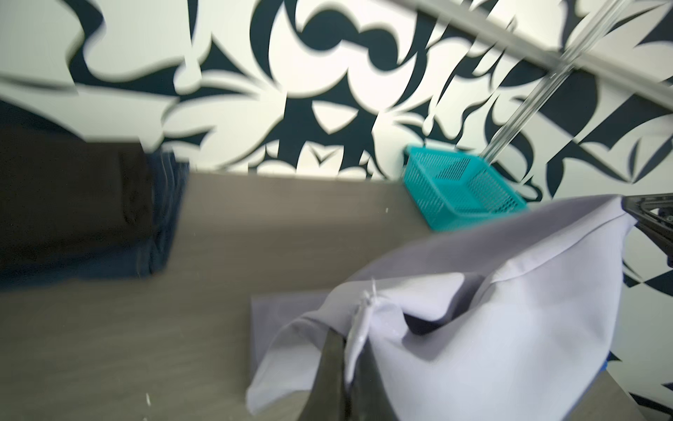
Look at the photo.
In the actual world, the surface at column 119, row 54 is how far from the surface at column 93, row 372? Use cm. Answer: About 41.6 centimetres apart.
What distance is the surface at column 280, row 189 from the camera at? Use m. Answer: The depth is 0.571 metres.
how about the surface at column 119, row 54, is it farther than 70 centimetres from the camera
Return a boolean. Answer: false
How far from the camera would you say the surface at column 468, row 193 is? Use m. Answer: Depth: 0.870 metres.
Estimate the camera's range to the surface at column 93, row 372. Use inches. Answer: It's roughly 10.7 inches from the lens.
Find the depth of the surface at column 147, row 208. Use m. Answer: That's 0.351 metres.
